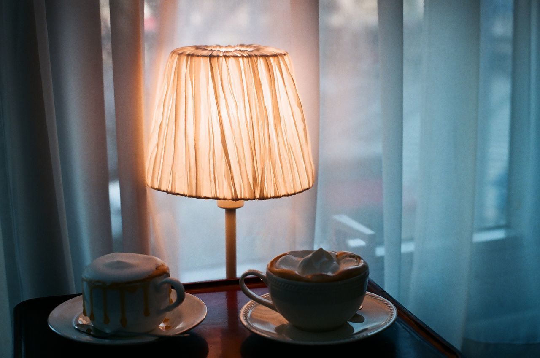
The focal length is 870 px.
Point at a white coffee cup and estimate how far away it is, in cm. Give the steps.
Position in the image: (311, 298)
Edges: (242, 290), (360, 303)
Apparent span = √((360 - 242)² + (303 - 290)²) = 119 px
True span ≈ 11.4 cm
Depth = focal length × true span / apparent span = 870 × 11.4 / 119 = 83.3 cm
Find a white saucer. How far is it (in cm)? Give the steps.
Position in the image: (165, 330)
Edges: (49, 324), (206, 316)
Apparent span = √((206 - 49)² + (324 - 316)²) = 157 px
True span ≈ 15.9 cm
Depth = focal length × true span / apparent span = 870 × 15.9 / 157 = 88.1 cm
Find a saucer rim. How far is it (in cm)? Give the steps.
Position in the image: (115, 339)
Edges: (49, 327), (206, 317)
Apparent span = √((206 - 49)² + (327 - 317)²) = 157 px
True span ≈ 15.1 cm
Depth = focal length × true span / apparent span = 870 × 15.1 / 157 = 83.7 cm
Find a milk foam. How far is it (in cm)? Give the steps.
Position in the image: (318, 265)
Edges: (267, 267), (366, 265)
Apparent span = √((366 - 267)² + (267 - 265)²) = 99 px
True span ≈ 9.7 cm
Depth = focal length × true span / apparent span = 870 × 9.7 / 99 = 85.2 cm
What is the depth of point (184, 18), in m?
1.08
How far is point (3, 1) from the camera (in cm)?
97.6
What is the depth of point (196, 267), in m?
1.17
